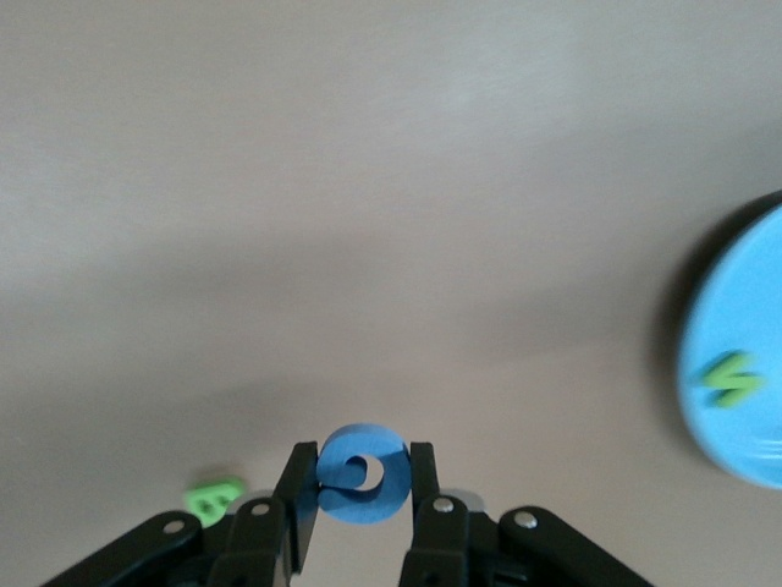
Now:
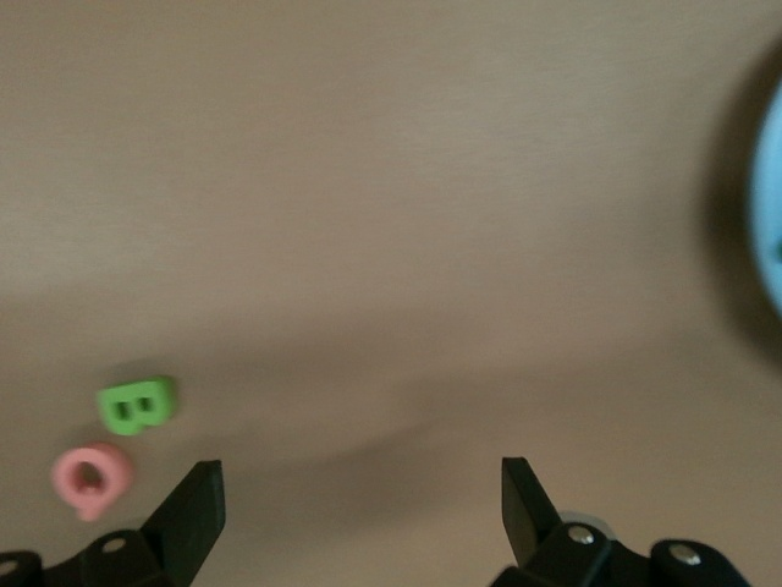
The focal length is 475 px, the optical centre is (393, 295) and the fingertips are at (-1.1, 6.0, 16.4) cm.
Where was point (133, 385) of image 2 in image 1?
[213, 487]
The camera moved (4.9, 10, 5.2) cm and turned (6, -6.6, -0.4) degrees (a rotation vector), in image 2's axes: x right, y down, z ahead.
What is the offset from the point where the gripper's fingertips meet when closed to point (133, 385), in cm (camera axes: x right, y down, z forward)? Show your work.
In image 1: (213, 487)
Lens distortion: small
Corrected for the turn = (213, 487) rotated by (-6, 6.6, 0.4) degrees = (265, 538)
Parallax in y = 538 - 385 = 153 px
Pixels from centre = 538 - 295 = 243 px
Depth = (focal length * move down - pixels from centre * move ahead) / parallax = (475 * 10 - 243 * 5.2) / 153 = (4750 - 1263.6) / 153 = 3486.4 / 153 = 22.8 cm
Right of the camera = (x - centre x) * depth / focal length = (133 - 393) * 22.8 / 475 = -12.5 cm
Down from the camera = (y - centre y) * depth / focal length = (385 - 295) * 22.8 / 475 = 4.3 cm
Offset = (right, down, depth) - fingertips = (-12.5, 4.3, 22.8) - (-1.1, 6.0, 16.4) = (-11.4, -1.7, 6.4) cm
Between the fingers? no
